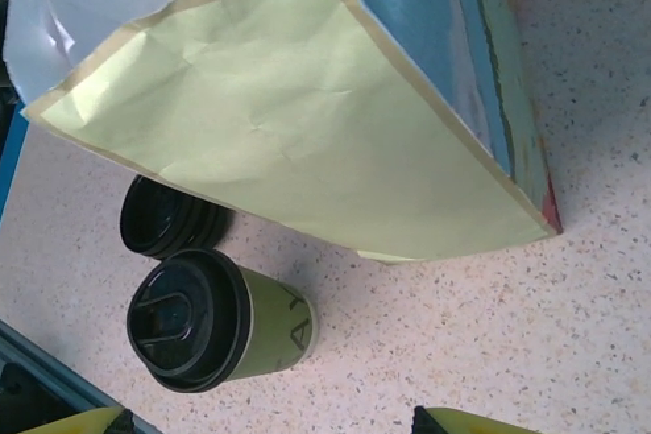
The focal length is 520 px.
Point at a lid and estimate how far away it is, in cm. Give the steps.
Location: (190, 306)
Endpoints: (142, 359), (243, 282)
Apparent size = sqrt((243 - 142)^2 + (359 - 282)^2) = 127 px
Real size: about 7.9 cm
Depth = focal length * real size / apparent size = 520 * 7.9 / 127 = 32.3 cm
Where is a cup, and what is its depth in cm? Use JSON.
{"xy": [211, 321], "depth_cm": 28.9}
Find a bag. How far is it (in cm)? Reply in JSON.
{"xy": [316, 77], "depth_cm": 14.0}
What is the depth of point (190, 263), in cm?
30.9
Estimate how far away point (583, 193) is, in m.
0.297
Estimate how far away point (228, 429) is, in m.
0.419
